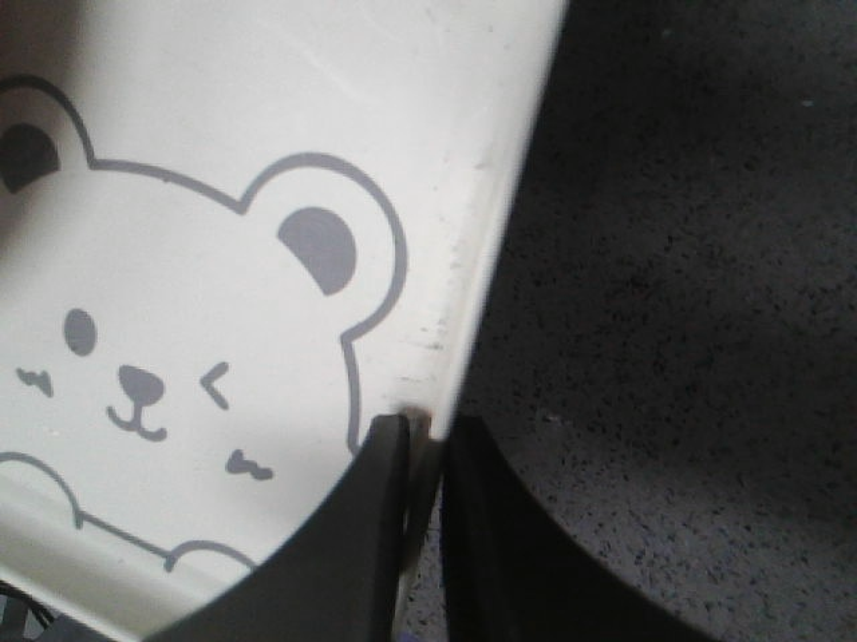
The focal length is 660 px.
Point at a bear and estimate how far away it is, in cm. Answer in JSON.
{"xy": [182, 320], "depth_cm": 13.5}
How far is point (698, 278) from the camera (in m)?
0.202
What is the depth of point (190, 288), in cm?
13.3
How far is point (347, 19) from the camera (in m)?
0.114
